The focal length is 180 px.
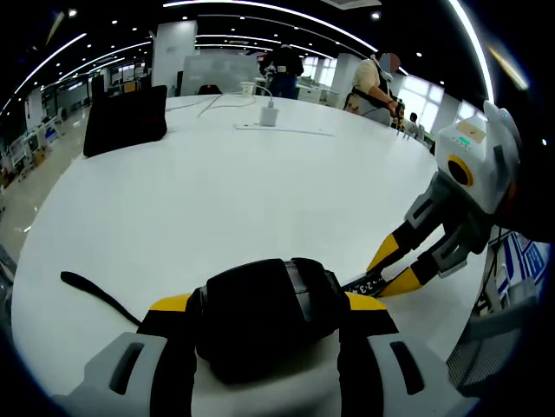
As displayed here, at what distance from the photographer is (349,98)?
1.271 m

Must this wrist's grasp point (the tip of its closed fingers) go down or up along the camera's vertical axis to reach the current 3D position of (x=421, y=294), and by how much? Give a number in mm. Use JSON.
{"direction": "down", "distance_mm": 50}

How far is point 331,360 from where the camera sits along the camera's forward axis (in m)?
0.112

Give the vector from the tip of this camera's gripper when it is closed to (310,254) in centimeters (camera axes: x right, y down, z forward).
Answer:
(3.5, -1.3, 7.2)

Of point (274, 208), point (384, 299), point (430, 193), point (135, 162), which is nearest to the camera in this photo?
point (430, 193)

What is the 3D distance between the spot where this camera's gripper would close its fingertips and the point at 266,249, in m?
0.072

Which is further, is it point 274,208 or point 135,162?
point 135,162

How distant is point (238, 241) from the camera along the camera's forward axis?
0.185 meters

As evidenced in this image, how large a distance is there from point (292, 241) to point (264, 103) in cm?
72.2

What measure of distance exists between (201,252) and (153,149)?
269 mm

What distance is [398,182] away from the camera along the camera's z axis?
1.252ft

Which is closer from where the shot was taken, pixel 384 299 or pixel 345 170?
pixel 384 299

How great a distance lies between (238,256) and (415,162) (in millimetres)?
829

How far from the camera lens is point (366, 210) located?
0.864 feet

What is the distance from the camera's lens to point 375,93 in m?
1.027

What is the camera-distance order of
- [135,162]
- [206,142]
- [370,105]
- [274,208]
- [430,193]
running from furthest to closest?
1. [370,105]
2. [206,142]
3. [135,162]
4. [274,208]
5. [430,193]

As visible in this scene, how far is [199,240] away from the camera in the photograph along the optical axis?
17.6 cm

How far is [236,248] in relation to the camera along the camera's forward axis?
17.9 cm

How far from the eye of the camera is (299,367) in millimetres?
105

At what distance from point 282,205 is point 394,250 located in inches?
5.74

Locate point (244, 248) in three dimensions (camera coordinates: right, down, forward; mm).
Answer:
(-29, 36, 180)

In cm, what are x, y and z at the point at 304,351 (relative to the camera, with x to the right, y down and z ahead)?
(2.6, 11.3, 11.6)

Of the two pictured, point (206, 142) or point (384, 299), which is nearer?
point (384, 299)

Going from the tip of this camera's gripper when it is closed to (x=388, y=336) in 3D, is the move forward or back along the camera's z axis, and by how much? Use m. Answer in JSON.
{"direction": "back", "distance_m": 0.061}

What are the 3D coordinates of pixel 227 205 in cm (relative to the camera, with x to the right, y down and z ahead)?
(-5.6, -0.8, 22.0)

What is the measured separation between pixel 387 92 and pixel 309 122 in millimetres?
1127

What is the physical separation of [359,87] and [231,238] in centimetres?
162.2
